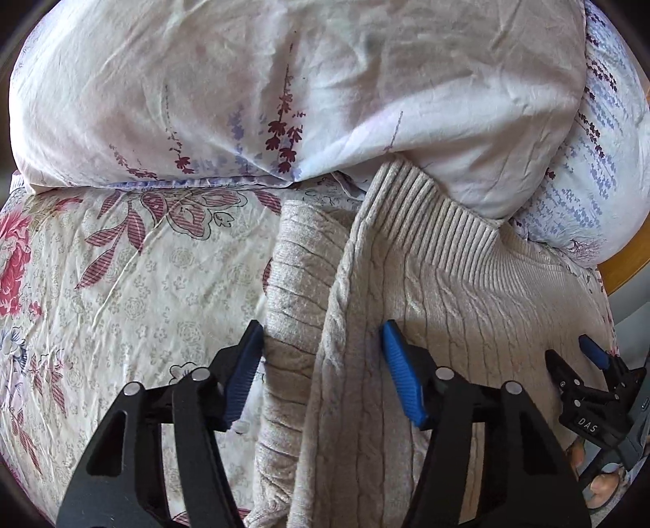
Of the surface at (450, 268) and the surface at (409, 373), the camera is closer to the surface at (409, 373).
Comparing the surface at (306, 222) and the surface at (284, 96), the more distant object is the surface at (306, 222).
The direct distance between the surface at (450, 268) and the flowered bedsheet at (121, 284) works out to 20 cm.
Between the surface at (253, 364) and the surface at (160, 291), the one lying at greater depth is the surface at (160, 291).
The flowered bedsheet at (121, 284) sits 11 cm from the camera.
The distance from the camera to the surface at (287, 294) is 11 cm.
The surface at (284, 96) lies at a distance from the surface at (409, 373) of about 12 cm.
